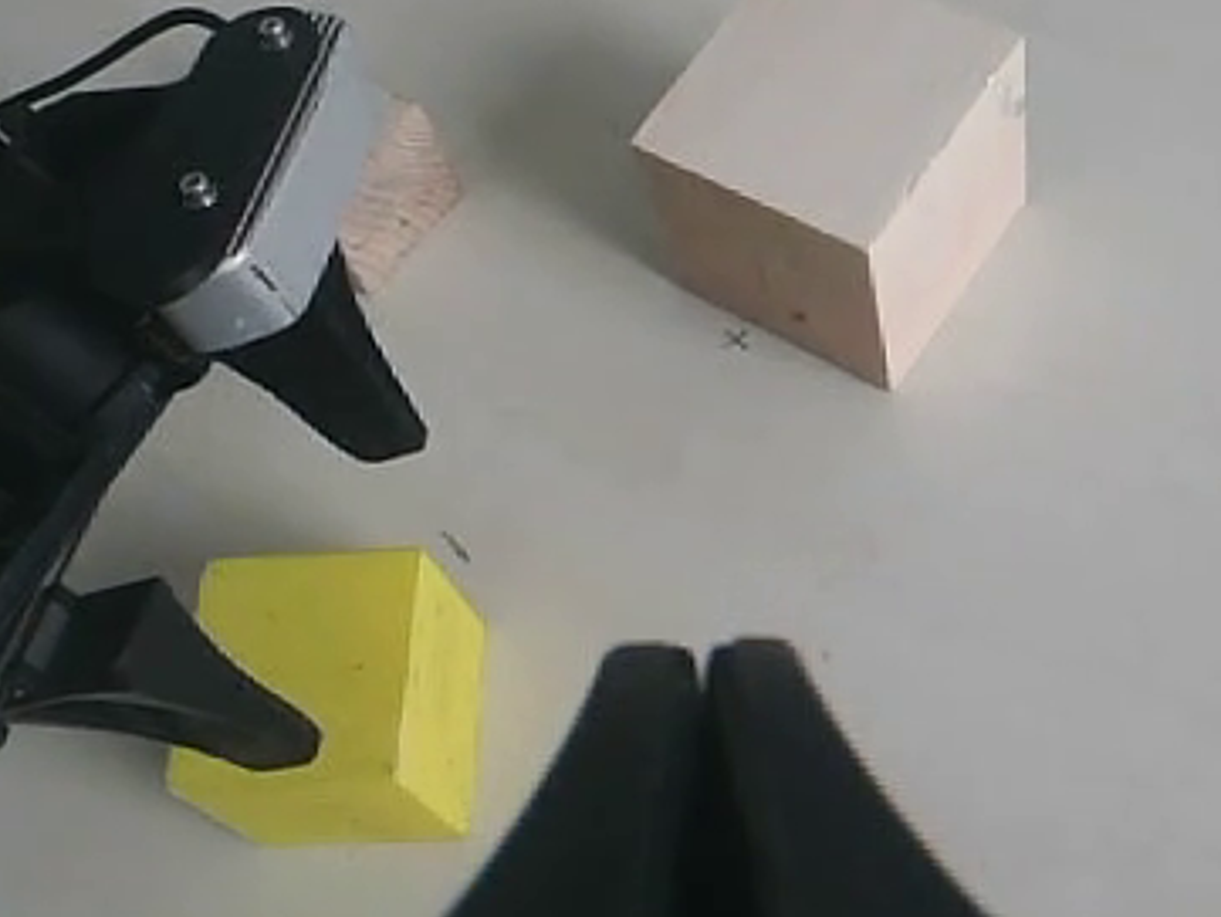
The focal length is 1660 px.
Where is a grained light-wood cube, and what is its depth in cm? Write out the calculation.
Pixel: (407, 187)
Edges: (368, 295), (432, 124)
Span in the image = sqrt((432 - 368)^2 + (295 - 124)^2) = 183 px
Actual span: about 6.1 cm
Depth = focal length * actual span / span in the image = 1660 * 6.1 / 183 = 55.3 cm
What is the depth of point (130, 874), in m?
0.46
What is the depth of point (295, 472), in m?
0.52
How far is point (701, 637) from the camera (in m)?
0.47
